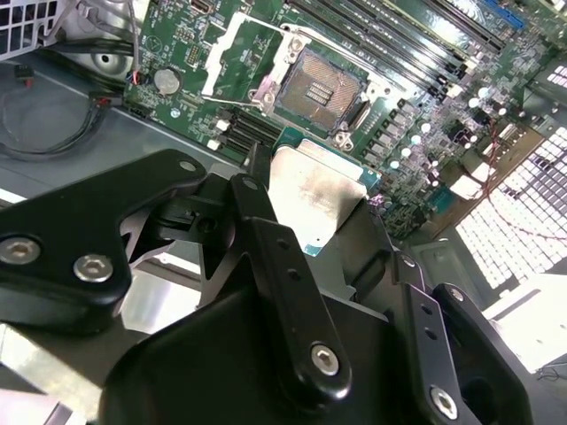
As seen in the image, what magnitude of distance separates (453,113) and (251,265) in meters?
0.276

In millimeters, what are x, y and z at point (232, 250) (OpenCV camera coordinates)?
(-13, 11, 95)

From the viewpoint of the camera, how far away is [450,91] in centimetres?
27.2

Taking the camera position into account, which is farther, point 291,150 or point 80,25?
point 80,25

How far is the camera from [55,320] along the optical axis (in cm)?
5.7

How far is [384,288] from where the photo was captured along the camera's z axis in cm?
11.0

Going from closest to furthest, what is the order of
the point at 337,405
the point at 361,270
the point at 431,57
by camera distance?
the point at 337,405 < the point at 361,270 < the point at 431,57

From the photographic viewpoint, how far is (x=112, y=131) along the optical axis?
27.0 centimetres

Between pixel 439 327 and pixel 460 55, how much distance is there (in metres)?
0.250

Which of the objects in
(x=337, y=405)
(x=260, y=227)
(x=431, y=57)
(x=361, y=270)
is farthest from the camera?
(x=431, y=57)

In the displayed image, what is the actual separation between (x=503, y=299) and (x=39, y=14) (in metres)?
0.375

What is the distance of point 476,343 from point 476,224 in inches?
9.11

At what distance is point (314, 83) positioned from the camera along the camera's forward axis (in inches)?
11.01

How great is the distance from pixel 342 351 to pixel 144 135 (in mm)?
269

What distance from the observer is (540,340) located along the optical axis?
1.685ft

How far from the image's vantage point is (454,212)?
32.3cm

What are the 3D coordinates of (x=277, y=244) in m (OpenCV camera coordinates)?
(-0.001, 0.008, 0.085)

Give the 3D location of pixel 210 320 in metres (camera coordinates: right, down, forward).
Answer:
(-0.014, 0.021, 0.067)

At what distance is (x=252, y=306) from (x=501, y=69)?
11.74 inches

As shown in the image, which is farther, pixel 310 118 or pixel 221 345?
pixel 310 118

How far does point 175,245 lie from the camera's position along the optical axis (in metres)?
0.202

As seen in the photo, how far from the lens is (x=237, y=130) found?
0.305 m

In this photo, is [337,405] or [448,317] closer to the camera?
[337,405]
